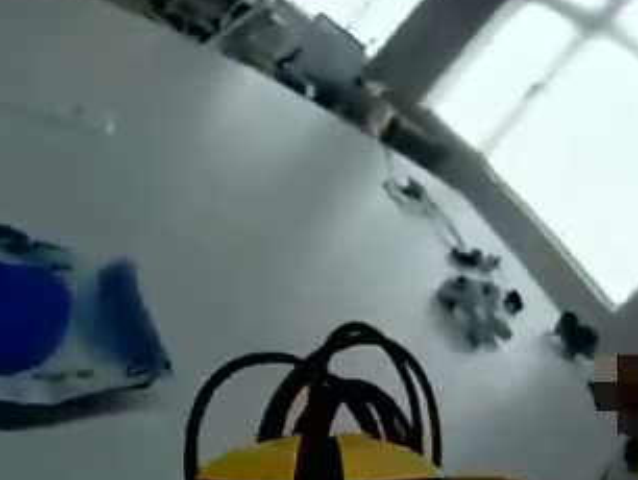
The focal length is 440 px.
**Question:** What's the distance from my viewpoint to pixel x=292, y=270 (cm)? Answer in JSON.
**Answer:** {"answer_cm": 46}

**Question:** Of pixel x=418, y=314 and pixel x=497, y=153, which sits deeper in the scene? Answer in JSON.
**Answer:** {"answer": "pixel x=497, y=153"}

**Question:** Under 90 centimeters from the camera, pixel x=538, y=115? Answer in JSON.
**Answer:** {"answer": false}

